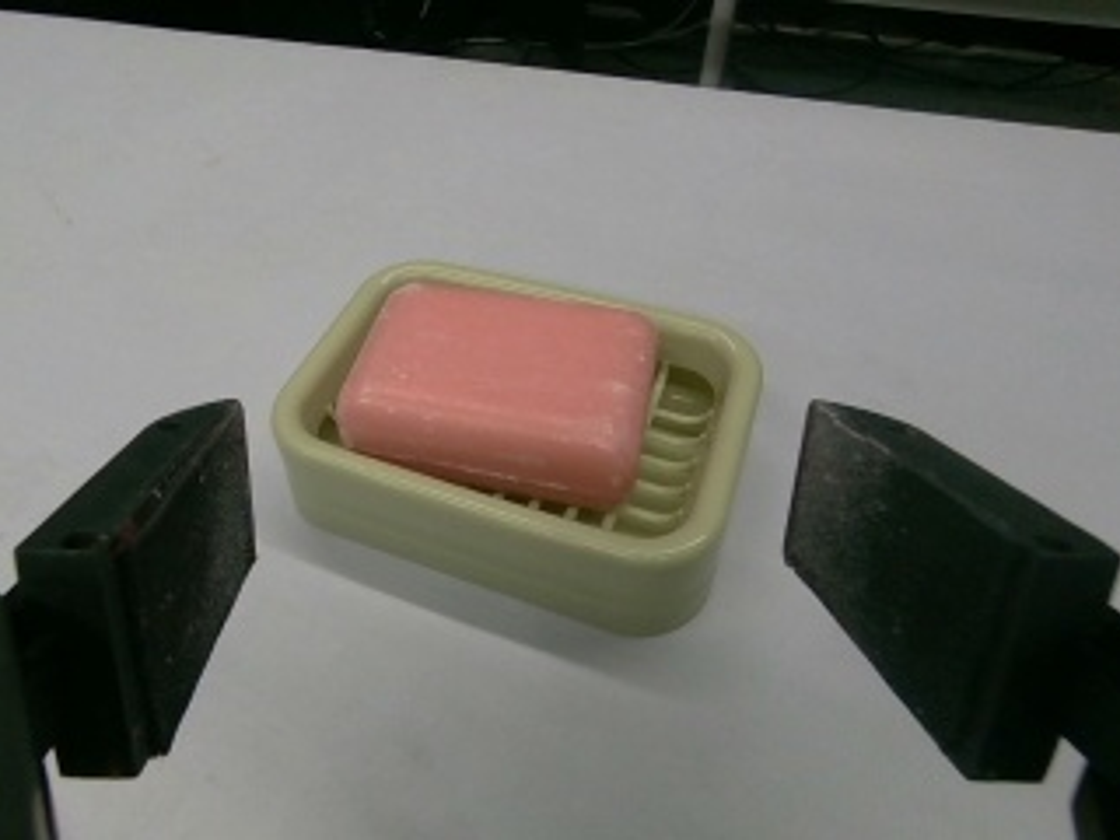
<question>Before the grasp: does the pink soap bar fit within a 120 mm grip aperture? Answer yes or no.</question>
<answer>Yes</answer>
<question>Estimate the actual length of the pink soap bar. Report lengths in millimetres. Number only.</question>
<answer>74</answer>
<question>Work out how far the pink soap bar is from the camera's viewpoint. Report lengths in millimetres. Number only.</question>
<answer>187</answer>
